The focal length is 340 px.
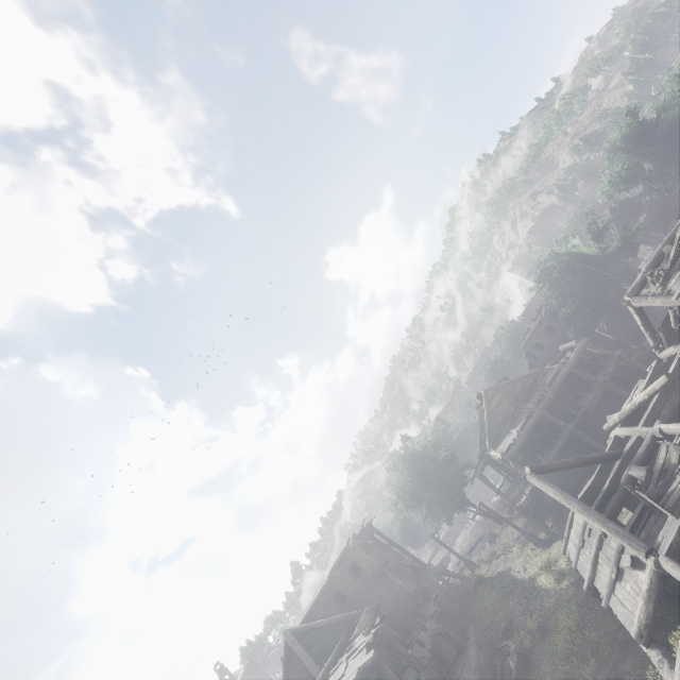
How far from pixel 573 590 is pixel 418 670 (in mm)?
8960

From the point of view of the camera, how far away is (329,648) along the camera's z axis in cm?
2089

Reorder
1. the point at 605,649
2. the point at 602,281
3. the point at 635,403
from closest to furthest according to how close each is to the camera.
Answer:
1. the point at 605,649
2. the point at 635,403
3. the point at 602,281

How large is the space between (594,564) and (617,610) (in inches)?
104

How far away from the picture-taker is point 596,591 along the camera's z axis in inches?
527

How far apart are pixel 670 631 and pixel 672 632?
7cm

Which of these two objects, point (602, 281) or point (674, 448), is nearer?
point (674, 448)

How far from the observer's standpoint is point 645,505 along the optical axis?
39.3 ft

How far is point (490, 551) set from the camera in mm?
31500

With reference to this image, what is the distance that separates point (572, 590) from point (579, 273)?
87.3 feet

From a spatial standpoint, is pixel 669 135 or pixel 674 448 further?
pixel 669 135

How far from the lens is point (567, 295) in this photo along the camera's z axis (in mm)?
35250

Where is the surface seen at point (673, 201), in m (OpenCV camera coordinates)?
(42.65, -17.75, 43.53)

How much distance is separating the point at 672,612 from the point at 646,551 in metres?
4.66

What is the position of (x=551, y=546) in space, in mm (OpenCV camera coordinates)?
(13998, 13647, 22453)

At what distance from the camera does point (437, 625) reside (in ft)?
62.5

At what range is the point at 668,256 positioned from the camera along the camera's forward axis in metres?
15.2

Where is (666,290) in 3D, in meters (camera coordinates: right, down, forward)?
(13.75, -2.08, 14.31)

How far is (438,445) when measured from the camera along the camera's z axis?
1644 inches

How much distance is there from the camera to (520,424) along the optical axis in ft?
87.7

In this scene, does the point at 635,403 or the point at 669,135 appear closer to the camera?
the point at 635,403

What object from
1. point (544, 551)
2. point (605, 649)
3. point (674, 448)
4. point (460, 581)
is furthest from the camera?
point (460, 581)

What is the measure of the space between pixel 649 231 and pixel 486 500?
157 ft
